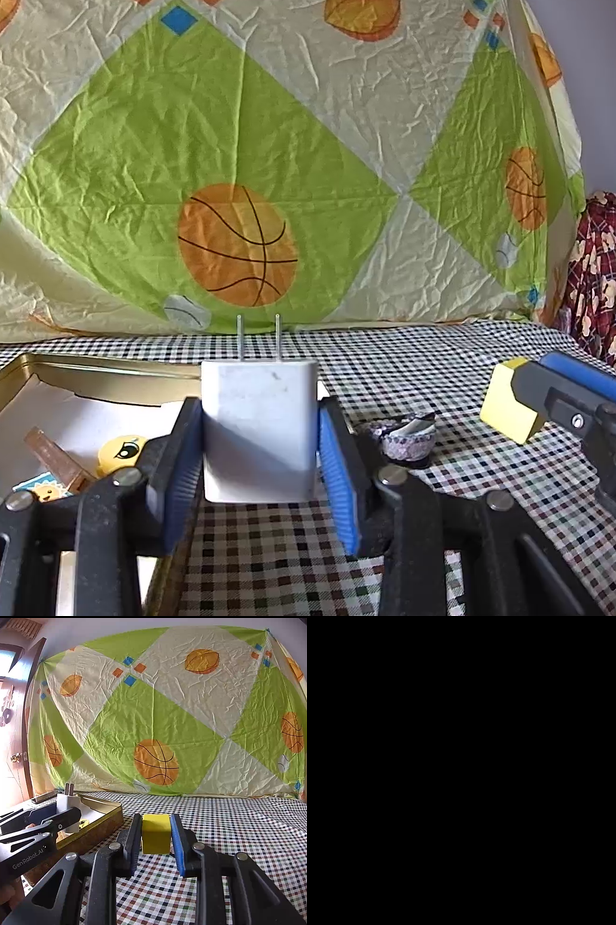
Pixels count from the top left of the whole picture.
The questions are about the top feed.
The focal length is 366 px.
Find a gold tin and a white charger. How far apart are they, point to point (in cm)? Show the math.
Gold tin: at (78, 369), depth ≈ 31.1 cm
White charger: at (259, 425), depth ≈ 10.9 cm
Offset in the image plane ≈ 17.0 cm
Depth offset = 31.1 − 10.9 = 20.2 cm
Straight-line distance = √(offset in the image plane² + depth offset²) = √(17.0² + 20.2²) = 26.4 cm
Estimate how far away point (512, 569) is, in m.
0.043
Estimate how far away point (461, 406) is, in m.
0.328
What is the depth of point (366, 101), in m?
0.429
